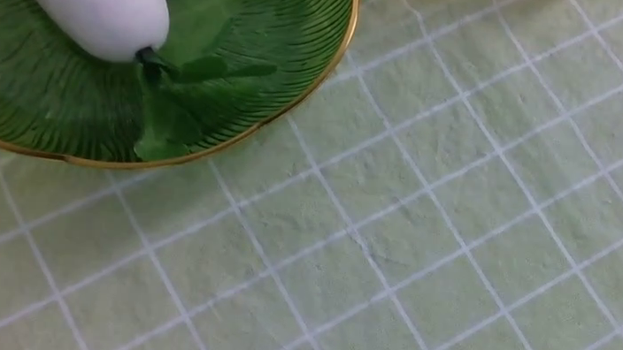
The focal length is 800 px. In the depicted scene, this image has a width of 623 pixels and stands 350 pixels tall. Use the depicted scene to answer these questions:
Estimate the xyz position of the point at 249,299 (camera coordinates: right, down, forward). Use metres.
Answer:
(-0.032, 0.063, 0.410)

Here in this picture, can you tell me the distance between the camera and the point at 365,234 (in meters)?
0.424

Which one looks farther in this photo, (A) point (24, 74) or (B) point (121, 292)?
(A) point (24, 74)

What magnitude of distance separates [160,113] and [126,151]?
0.085 feet

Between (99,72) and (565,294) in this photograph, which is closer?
(565,294)

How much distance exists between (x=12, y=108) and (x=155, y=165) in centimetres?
9.4

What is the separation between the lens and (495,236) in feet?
1.391

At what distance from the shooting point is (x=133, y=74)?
1.495ft

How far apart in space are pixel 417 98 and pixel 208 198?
0.424 feet

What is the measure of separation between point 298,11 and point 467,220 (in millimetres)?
156

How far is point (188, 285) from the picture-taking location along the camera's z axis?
413mm

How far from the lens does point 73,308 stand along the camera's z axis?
0.409 meters

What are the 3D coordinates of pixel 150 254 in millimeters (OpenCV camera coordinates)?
(-81, 41, 419)

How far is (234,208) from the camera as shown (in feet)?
1.409

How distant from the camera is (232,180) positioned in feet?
1.426

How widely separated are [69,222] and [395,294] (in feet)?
0.557

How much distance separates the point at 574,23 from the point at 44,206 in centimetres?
31.7

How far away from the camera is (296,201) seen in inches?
16.96

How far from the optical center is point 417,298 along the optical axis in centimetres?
41.1

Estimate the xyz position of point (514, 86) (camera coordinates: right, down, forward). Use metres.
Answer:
(0.118, -0.052, 0.459)

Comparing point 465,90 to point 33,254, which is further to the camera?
point 465,90
